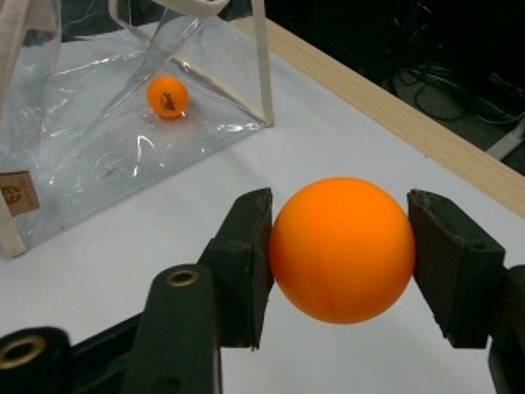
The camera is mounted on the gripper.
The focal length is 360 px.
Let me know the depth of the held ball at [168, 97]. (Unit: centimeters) 34.3cm
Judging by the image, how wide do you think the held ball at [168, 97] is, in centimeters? 4.0cm
